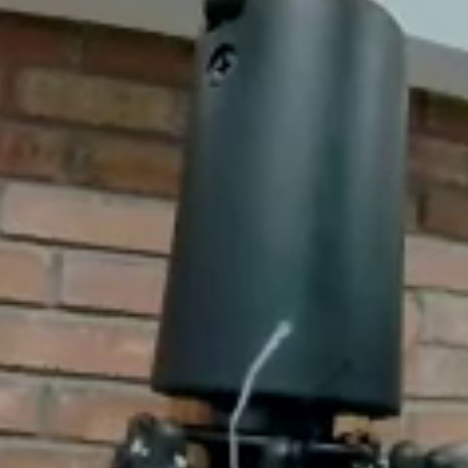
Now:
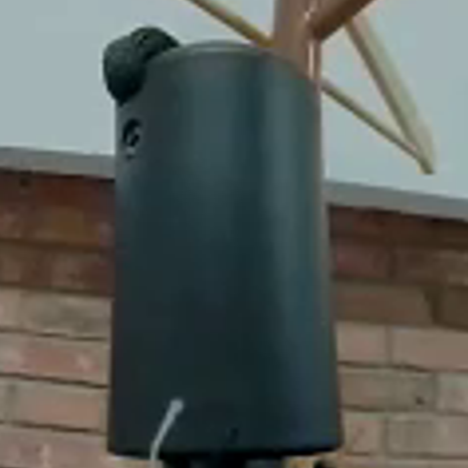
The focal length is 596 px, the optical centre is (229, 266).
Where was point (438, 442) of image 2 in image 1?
[423, 379]
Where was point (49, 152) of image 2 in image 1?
out of view
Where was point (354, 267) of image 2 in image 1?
hidden
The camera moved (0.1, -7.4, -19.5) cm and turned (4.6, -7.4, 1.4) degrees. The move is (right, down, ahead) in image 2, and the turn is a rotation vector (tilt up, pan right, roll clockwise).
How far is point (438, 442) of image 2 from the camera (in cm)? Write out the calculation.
In image 1: (423, 379)
Lens distortion: too large to triangulate
Estimated depth ~ 75.4 cm
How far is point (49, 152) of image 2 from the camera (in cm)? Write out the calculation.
In image 1: out of view, so can't triangulate
Estimated depth ~ 63.4 cm
